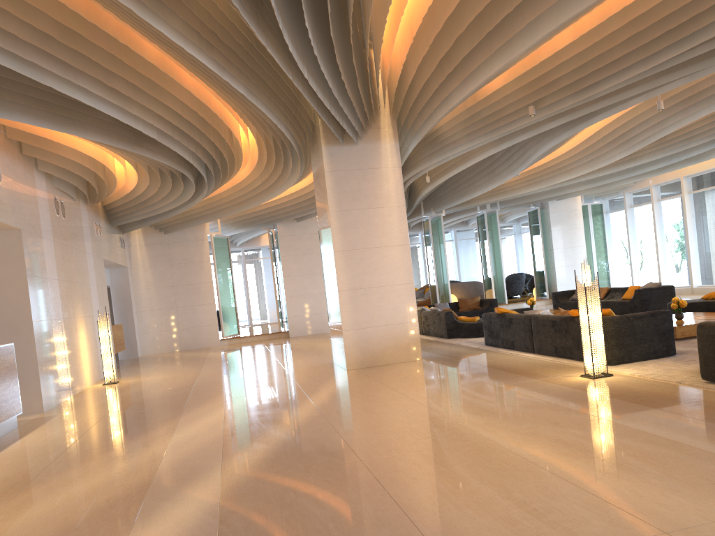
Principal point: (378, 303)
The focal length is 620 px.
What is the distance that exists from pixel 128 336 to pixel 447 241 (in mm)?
15269

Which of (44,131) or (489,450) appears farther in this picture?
(44,131)

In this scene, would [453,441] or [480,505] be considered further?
[453,441]

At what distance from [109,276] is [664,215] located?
16852 mm

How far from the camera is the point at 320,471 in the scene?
14.3ft

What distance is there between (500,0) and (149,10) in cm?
320

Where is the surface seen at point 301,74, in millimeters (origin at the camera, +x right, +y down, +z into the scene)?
(-863, -2573, 6941)

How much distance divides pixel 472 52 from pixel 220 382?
6238 mm

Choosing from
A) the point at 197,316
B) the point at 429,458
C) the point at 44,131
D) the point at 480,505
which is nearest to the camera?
the point at 480,505

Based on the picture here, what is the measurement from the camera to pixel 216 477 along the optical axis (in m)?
4.51

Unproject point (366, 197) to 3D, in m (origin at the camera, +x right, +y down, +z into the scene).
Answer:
(-0.20, -1.69, 9.79)

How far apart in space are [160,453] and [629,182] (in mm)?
16762

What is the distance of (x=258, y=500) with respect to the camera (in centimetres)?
388

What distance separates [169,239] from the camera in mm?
18483

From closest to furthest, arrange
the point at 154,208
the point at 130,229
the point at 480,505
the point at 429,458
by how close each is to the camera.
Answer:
1. the point at 480,505
2. the point at 429,458
3. the point at 154,208
4. the point at 130,229

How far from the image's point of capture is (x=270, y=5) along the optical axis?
18.5 feet

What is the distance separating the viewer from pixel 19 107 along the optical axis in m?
6.80

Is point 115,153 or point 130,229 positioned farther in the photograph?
point 130,229

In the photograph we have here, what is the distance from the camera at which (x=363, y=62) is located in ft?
31.0

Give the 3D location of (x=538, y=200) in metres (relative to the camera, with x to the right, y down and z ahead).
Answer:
(5.47, -3.53, 21.20)

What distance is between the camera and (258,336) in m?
19.1

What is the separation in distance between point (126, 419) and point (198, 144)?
14.8 ft

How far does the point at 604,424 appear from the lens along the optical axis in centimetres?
478
